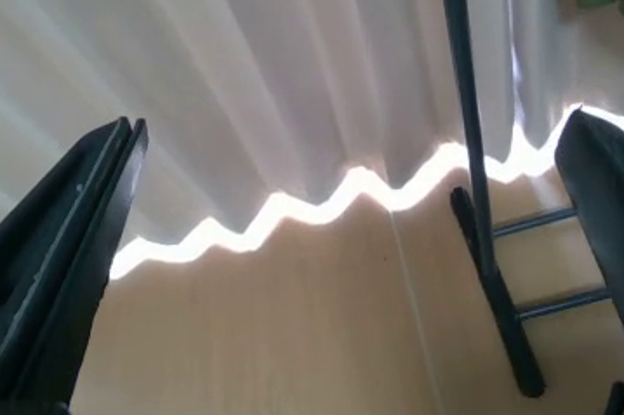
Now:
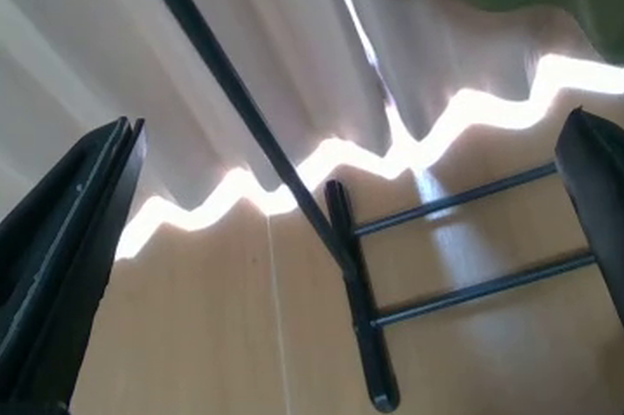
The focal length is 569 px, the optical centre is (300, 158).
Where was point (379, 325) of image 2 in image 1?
[521, 319]
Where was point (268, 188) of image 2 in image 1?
[393, 185]
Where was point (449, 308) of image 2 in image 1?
[581, 303]
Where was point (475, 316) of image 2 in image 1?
[607, 312]
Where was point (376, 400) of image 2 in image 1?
[524, 388]
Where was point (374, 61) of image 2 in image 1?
[517, 78]
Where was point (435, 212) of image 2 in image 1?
[557, 216]
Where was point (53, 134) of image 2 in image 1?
[211, 134]
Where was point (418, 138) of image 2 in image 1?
[537, 146]
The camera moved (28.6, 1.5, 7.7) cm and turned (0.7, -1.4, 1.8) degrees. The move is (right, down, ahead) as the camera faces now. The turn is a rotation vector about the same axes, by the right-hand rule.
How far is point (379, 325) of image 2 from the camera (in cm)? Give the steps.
Match in image 1: (521, 319)
Lens distortion: small
Corrected for the turn = (521, 319) rotated by (-0.7, 1.4, -1.8) degrees = (543, 321)
Disparity in x = 543 - 379 = 164 px
Pixels from centre = 543 - 300 = 243 px
Depth = (focal length × move right - pixels from centre × move ahead) / disparity = (569 × 28.6 - 243 × 7.7) / 164 = (16273.4 - 1871.1) / 164 = 14402.3 / 164 = 87.8 cm
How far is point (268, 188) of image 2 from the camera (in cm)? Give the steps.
Match in image 1: (393, 185)
Lens distortion: small
Corrected for the turn = (393, 185) rotated by (-0.7, 1.4, -1.8) degrees = (408, 189)
Disparity in x = 408 - 268 = 140 px
Pixels from centre = 408 - 300 = 108 px
Depth = (focal length × move right - pixels from centre × move ahead) / disparity = (569 × 28.6 - 108 × 7.7) / 140 = (16273.4 - 831.6) / 140 = 15441.8 / 140 = 110.3 cm
